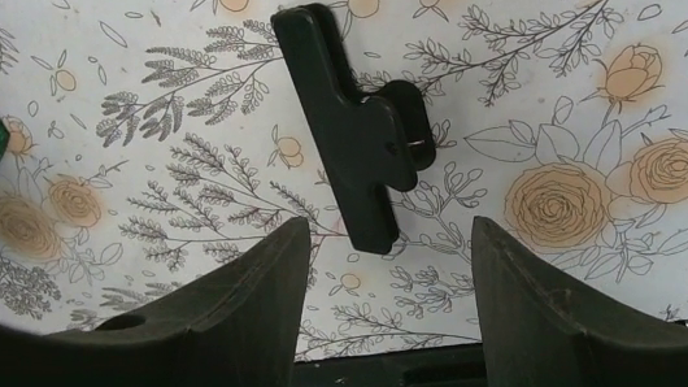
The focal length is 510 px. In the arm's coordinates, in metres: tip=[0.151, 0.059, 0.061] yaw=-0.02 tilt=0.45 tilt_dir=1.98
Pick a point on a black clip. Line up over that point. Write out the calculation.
Black clip: pixel (373, 138)
Going straight down, the gripper lands at: (411, 175)
Gap right in the image ~ -0.013 m
Gap up in the image ~ 0.013 m
Image right, in the arm's axes = (cos(yaw), sin(yaw)) = (cos(-0.02), sin(-0.02)) = (1.000, -0.020)
Image up, in the arm's axes = (-sin(yaw), cos(yaw)) = (0.020, 1.000)
Move = gap right * image right + gap up * image up = -0.013 * (1.000, -0.020) + 0.013 * (0.020, 1.000) = (-0.013, 0.013) m
New position = tip + move = (0.151, 0.059) + (-0.013, 0.013) = (0.138, 0.072) m
Length of the move = sqrt((-0.013)**2 + 0.013**2) = 0.018 m
Already lined up (within 0.02 m)? 0.018 < 0.02, so yes
